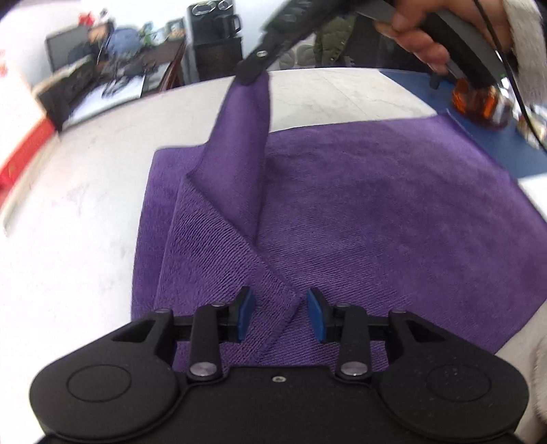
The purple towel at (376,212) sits 20.6 cm from the camera.
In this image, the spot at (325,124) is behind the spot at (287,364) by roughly 16.5 cm.
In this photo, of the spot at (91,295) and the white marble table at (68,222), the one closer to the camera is the spot at (91,295).
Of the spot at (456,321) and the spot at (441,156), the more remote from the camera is the spot at (441,156).
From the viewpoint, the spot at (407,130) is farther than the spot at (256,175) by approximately 9.4 cm.
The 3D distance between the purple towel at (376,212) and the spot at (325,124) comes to 15.3 cm.
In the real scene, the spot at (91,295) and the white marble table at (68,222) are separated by 11.8 cm, point to point.
